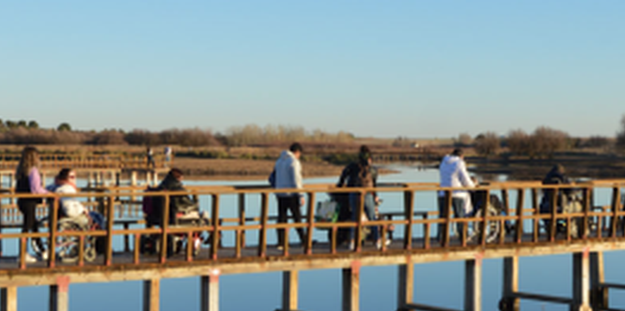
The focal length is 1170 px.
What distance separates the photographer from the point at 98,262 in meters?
17.7

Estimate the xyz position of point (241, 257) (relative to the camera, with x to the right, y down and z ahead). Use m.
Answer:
(-1.14, 1.63, 18.59)

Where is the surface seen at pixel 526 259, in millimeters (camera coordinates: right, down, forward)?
(6940, 3393, 38377)

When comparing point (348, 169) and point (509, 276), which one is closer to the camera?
point (348, 169)

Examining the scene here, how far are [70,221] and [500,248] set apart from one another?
8.05 metres

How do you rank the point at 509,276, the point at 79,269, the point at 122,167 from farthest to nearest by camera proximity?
the point at 122,167
the point at 509,276
the point at 79,269

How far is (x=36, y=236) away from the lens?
16.7m

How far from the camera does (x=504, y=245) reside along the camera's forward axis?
2171 cm

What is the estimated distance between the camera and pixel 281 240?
66.2ft

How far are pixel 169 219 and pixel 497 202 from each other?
700 cm

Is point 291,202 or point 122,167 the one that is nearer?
point 291,202

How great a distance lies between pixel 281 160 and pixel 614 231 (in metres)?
7.57

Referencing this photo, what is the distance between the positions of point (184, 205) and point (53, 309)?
9.99 ft

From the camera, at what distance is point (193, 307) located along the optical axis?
27693 mm

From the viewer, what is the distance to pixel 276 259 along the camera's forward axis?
740 inches

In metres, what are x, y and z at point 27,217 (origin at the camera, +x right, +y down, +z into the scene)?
(-4.29, 0.93, 17.40)

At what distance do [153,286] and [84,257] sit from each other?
3751 millimetres

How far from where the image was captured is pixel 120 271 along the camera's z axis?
57.0 ft

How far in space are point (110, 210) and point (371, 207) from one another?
216 inches

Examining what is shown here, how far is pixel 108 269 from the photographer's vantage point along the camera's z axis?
17.2 meters

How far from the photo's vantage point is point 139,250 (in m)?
18.1

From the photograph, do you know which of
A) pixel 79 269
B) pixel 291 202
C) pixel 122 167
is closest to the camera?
pixel 79 269
